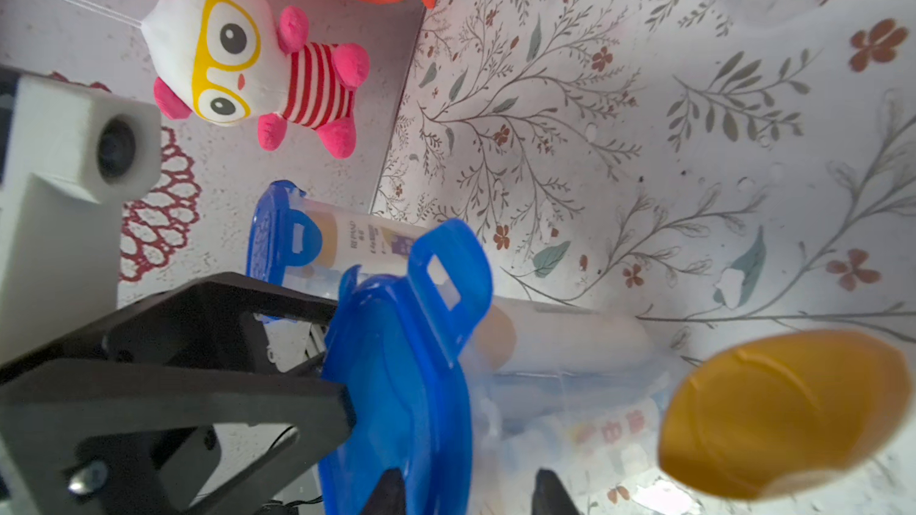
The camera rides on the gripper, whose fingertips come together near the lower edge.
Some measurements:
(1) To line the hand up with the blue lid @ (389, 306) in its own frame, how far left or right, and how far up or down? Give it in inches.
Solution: Left: 0.9 inches, up: 0.9 inches.
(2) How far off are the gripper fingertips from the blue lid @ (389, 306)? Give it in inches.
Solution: 2.0 inches.
